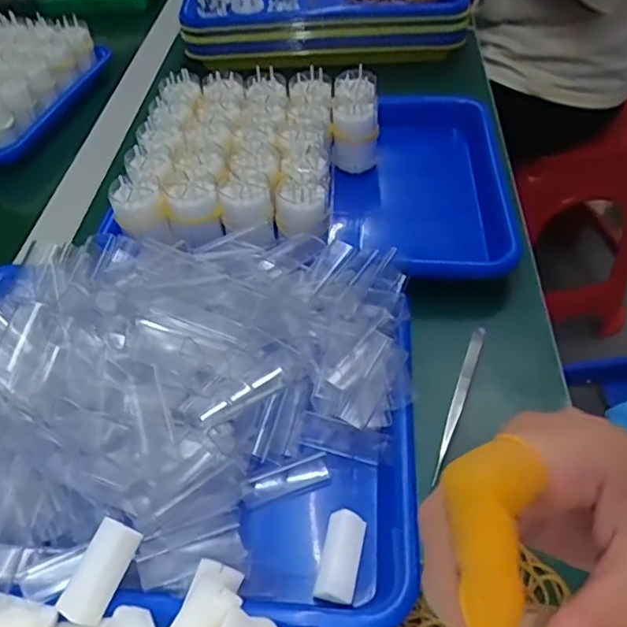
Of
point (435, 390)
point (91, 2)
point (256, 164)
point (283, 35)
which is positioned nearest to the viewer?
point (435, 390)

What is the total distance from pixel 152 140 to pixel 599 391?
0.553m

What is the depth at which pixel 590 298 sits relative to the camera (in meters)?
1.360

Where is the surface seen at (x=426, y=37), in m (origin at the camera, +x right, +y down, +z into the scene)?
(0.144, -0.352, 0.766)

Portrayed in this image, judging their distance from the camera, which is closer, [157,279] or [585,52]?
[157,279]

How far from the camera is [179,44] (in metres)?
0.768

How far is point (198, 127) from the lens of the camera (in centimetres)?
53.0

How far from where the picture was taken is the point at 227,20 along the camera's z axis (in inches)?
29.47

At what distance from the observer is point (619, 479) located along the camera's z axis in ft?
0.594

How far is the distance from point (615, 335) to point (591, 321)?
0.308 feet

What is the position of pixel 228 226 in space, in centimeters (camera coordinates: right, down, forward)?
(-6.8, -6.9, 47.8)

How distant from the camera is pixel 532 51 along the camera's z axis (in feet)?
3.544

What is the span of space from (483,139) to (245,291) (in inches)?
14.38

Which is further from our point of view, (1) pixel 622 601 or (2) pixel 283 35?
(2) pixel 283 35

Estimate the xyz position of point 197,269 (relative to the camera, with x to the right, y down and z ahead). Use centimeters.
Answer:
(-7.4, -2.8, 38.3)

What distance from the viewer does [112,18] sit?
104.8 centimetres

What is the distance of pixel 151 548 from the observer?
0.307 metres

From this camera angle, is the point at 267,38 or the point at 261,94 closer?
the point at 261,94

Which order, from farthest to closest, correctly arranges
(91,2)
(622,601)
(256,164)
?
1. (91,2)
2. (256,164)
3. (622,601)

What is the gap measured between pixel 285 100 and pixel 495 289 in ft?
0.896

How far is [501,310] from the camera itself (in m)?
0.453

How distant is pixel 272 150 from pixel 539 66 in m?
0.762

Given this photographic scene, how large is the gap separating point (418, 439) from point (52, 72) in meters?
0.609
